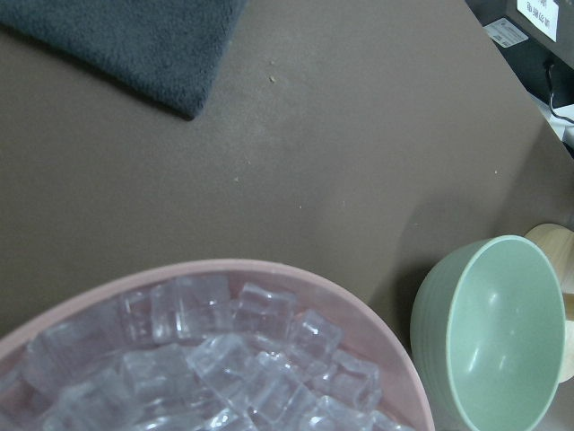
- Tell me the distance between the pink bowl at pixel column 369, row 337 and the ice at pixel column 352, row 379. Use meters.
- Around 0.021 m.
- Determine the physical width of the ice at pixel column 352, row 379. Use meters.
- Around 0.027 m.
